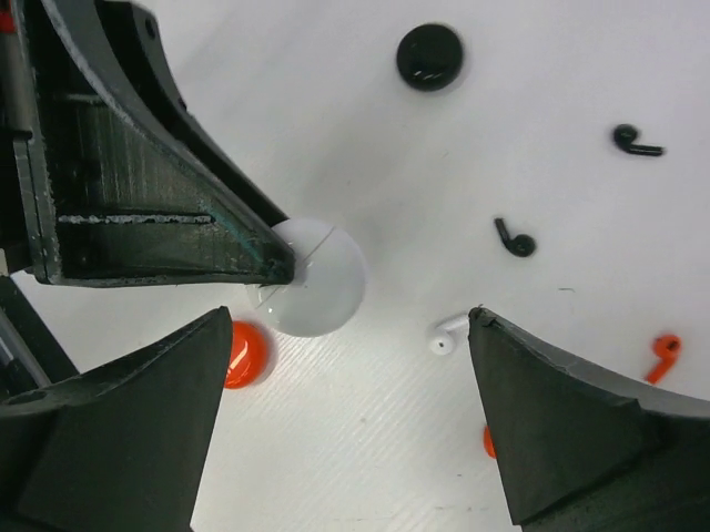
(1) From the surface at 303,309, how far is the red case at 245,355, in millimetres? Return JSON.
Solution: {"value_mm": 161}
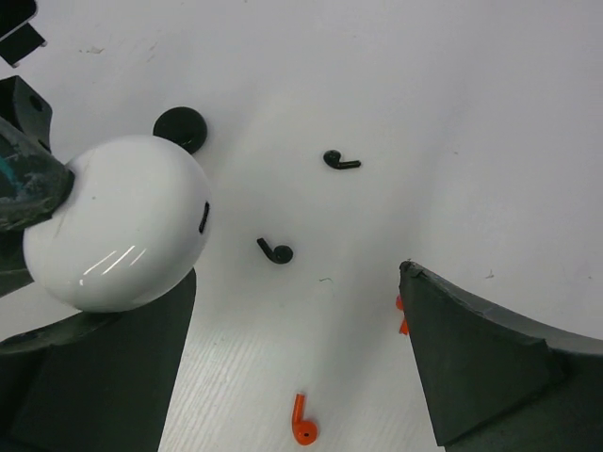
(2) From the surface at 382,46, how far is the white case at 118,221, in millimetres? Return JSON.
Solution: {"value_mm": 348}
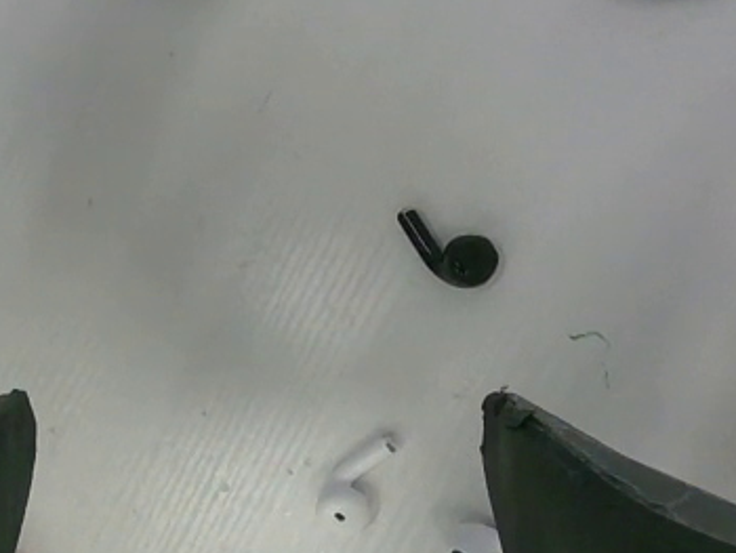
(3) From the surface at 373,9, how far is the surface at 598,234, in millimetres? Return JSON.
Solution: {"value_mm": 97}
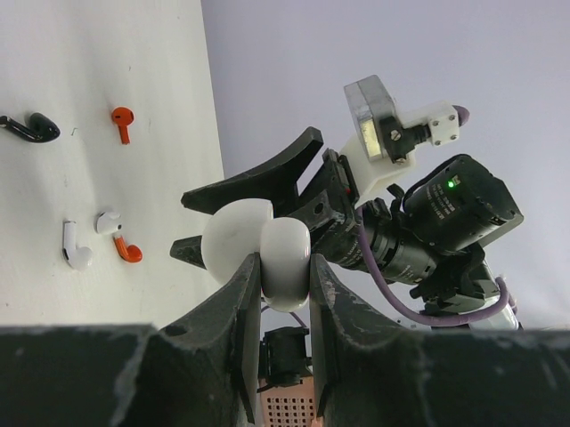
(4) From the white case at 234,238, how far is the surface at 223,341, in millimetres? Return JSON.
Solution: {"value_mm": 87}
